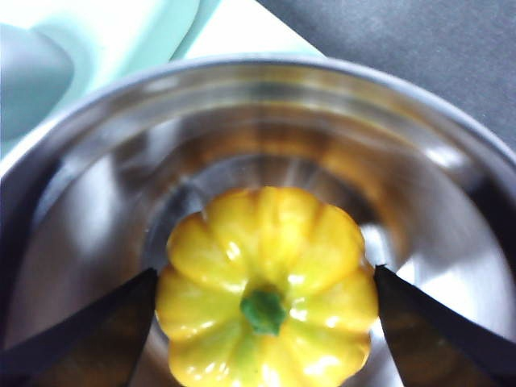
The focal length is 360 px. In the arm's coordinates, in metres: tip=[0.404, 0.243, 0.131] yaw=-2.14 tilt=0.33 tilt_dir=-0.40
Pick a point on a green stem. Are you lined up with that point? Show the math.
Green stem: pixel (262, 310)
Spot straight below the gripper: (267, 279)
Error right in the image ≈ 0.000 m
Error up in the image ≈ -0.001 m
Image right, in the arm's axes = (cos(yaw), sin(yaw)) = (cos(-2.14), sin(-2.14)) = (-0.539, -0.842)
Image up, in the arm's axes = (-sin(yaw), cos(yaw)) = (0.842, -0.539)
Move = error right × image right + error up × image up = 0.000 × (-0.539, -0.842) + (-0.001) × (0.842, -0.539) = (-0.001, 0.001) m
New position = tip + move = (0.404, 0.243) + (-0.001, 0.001) = (0.403, 0.244) m
Length of the move = √((-0.001)² + 0.001²) = 0.001 m
Lined up (within 0.02 m)? 0.001 < 0.02, so yes
